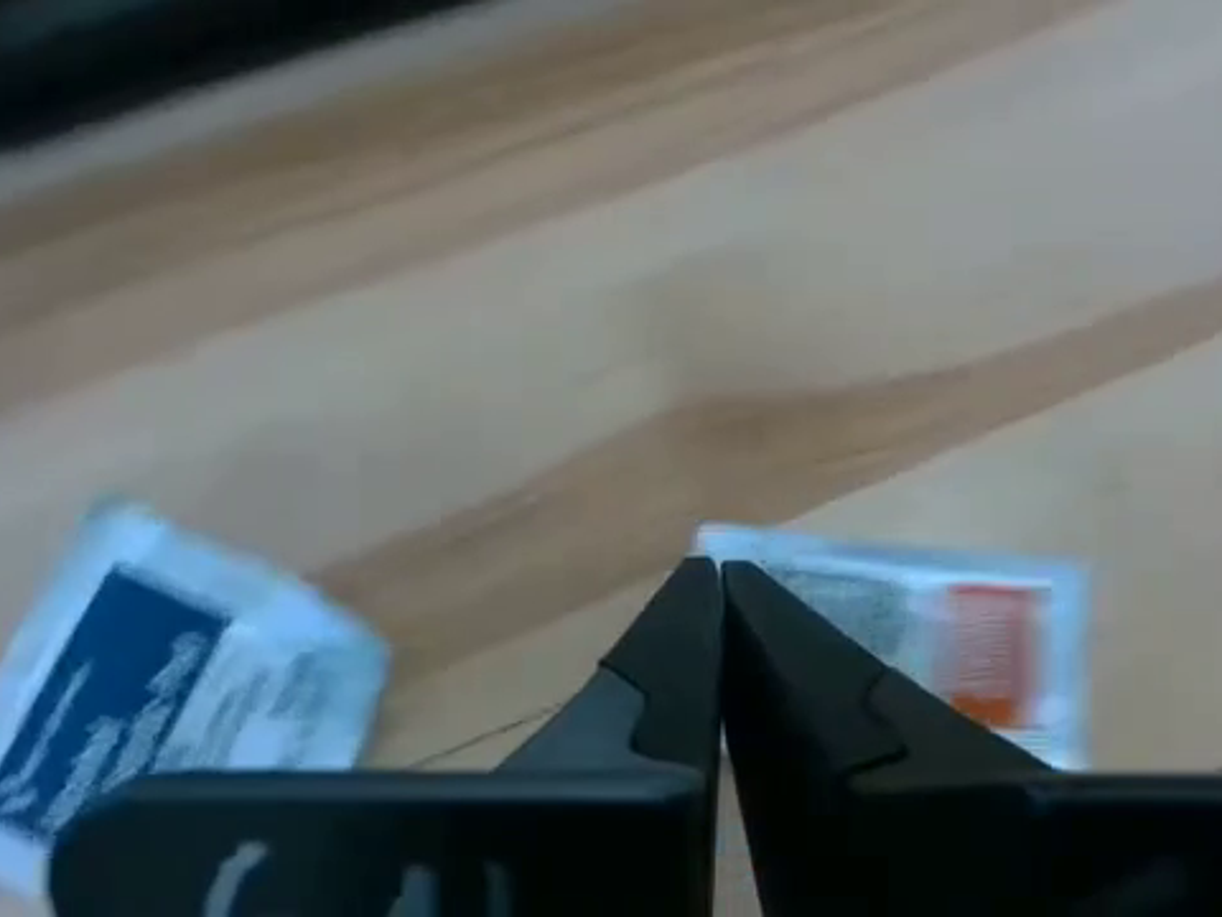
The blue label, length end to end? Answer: ~3.6 cm
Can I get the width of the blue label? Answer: ~1.8 cm
